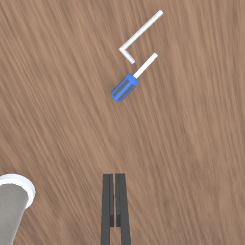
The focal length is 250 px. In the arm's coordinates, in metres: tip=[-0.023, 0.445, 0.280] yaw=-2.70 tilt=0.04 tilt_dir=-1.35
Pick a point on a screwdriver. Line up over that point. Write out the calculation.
Screwdriver: at (130, 82)
Going straight down, the gripper lands at: (109, 60)
Offset right in the image: about 0.033 m
Offset up in the image: about -0.032 m
Image right, in the arm's axes = (cos(yaw), sin(yaw)) = (cos(-2.70), sin(-2.70)) = (-0.904, -0.427)
Image up, in the arm's axes = (-sin(yaw), cos(yaw)) = (0.427, -0.904)
Move = offset right * image right + offset up * image up = 0.033 * (-0.904, -0.427) + (-0.032) * (0.427, -0.904) = (-0.043, 0.015) m
Target = tip + move = (-0.023, 0.445) + (-0.043, 0.015) = (-0.066, 0.460) m
Distance to move = sqrt((-0.043)^2 + 0.015^2) = 0.046 m
Already lined up (within 0.02 m)? 0.046 >= 0.02, so no
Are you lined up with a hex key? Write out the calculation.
Hex key: at (137, 35)
Going straight down, the gripper lands at: (109, 60)
Offset right in the image: about 0.047 m
Offset up in the image: about 0.040 m
Image right, in the arm's axes = (cos(yaw), sin(yaw)) = (cos(-2.70), sin(-2.70)) = (-0.904, -0.427)
Image up, in the arm's axes = (-sin(yaw), cos(yaw)) = (0.427, -0.904)
Move = offset right * image right + offset up * image up = 0.047 * (-0.904, -0.427) + 0.040 * (0.427, -0.904) = (-0.025, -0.056) m
Target = tip + move = (-0.023, 0.445) + (-0.025, -0.056) = (-0.048, 0.389) m
Distance to move = sqrt((-0.025)^2 + (-0.056)^2) = 0.061 m
Lined up (within 0.02 m)? 0.061 >= 0.02, so no
